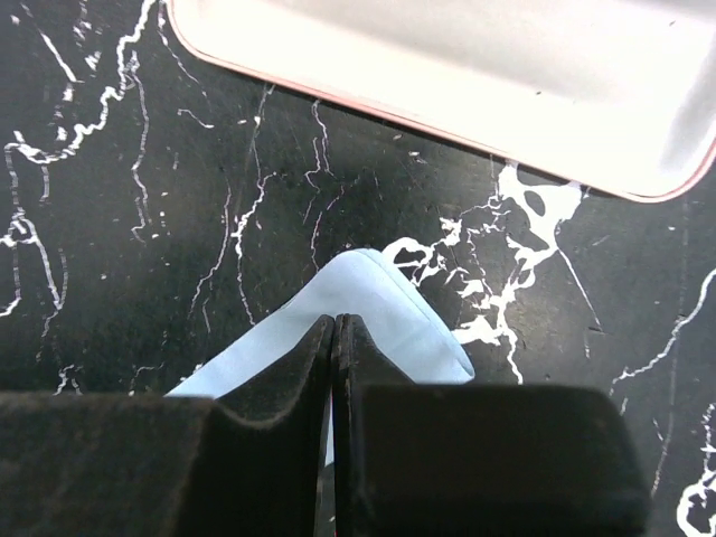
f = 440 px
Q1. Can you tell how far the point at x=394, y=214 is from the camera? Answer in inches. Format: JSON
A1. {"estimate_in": 6.0}

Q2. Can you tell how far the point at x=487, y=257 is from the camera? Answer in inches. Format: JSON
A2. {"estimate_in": 6.0}

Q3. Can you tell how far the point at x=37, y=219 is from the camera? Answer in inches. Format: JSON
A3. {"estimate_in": 6.7}

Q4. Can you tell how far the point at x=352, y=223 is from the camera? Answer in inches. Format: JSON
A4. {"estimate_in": 6.1}

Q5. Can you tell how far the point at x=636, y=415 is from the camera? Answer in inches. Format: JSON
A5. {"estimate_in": 6.3}

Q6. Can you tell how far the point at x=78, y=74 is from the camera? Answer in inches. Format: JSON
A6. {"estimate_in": 6.0}

